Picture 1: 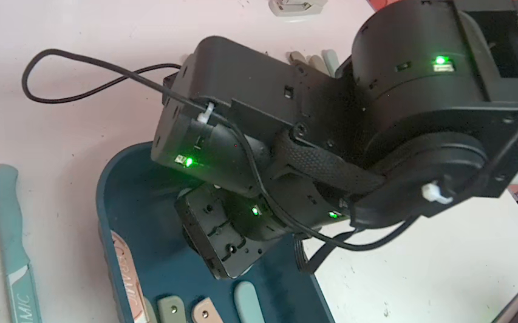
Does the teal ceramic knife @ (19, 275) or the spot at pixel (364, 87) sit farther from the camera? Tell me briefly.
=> I'd go with the teal ceramic knife @ (19, 275).
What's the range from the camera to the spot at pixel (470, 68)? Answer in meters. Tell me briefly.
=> Close to 0.173 metres.
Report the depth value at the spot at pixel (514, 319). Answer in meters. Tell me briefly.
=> Depth: 0.548 metres.
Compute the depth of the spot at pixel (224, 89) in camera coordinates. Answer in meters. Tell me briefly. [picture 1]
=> Depth: 0.186 metres.
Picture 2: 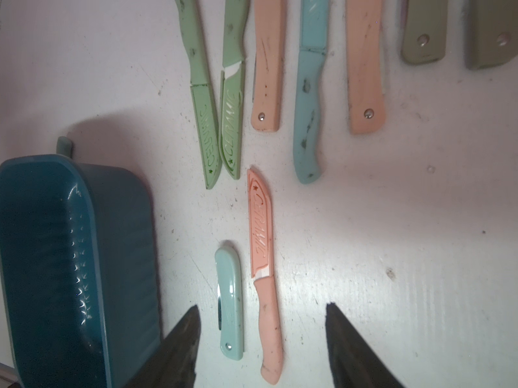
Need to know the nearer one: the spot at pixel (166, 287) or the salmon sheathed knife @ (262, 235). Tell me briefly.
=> Pretty sure it's the salmon sheathed knife @ (262, 235).
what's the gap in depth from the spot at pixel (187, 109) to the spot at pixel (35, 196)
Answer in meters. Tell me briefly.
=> Depth difference is 0.054 metres.
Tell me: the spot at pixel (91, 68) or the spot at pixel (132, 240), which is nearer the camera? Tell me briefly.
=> Closer: the spot at pixel (132, 240)
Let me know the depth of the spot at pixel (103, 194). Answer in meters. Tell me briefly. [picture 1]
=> 0.303 metres.
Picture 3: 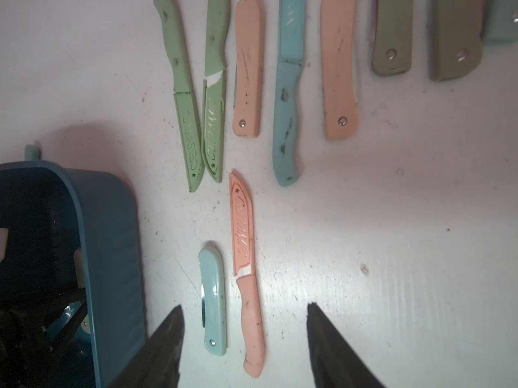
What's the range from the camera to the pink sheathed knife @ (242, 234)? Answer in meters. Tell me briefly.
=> 0.194 metres, roughly.
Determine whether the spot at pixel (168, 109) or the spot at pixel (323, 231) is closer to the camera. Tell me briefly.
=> The spot at pixel (323, 231) is nearer.
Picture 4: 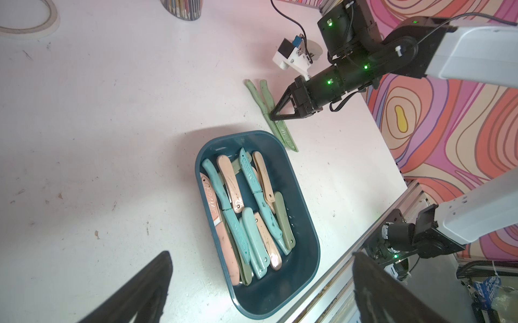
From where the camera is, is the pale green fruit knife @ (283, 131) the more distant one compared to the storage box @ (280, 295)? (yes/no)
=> yes
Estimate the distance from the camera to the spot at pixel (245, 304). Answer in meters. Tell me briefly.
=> 0.246 metres, roughly.
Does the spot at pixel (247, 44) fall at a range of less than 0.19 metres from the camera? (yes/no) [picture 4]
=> no
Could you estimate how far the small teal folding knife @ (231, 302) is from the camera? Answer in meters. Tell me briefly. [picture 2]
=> Estimated at 0.199 metres.
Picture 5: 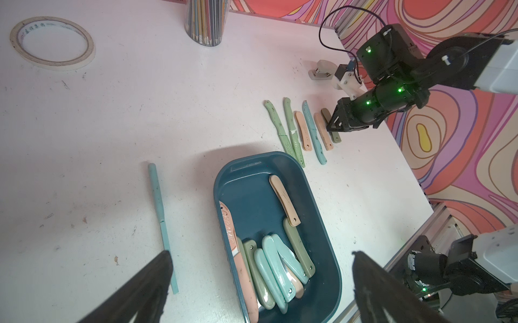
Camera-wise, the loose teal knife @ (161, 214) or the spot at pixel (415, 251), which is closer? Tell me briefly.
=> The nearer one is the loose teal knife @ (161, 214).
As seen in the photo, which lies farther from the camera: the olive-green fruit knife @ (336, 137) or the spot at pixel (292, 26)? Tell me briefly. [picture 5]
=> The spot at pixel (292, 26) sits farther back.
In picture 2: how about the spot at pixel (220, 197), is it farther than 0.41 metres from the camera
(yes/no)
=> no
